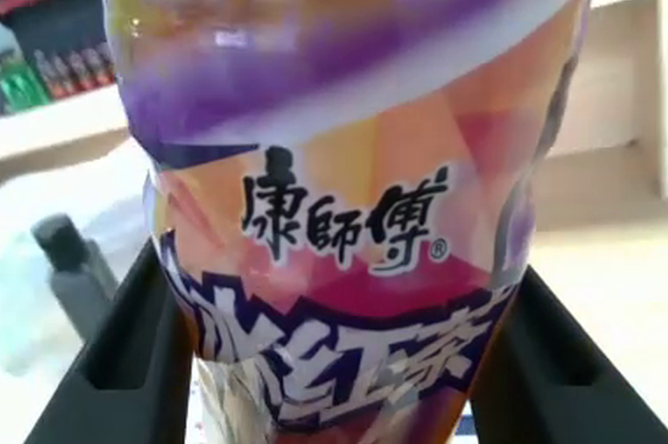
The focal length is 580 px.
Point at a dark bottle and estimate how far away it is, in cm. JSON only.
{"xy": [81, 281], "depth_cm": 44.5}
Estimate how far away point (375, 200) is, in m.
0.065
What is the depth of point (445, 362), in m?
0.084
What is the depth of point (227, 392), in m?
0.093
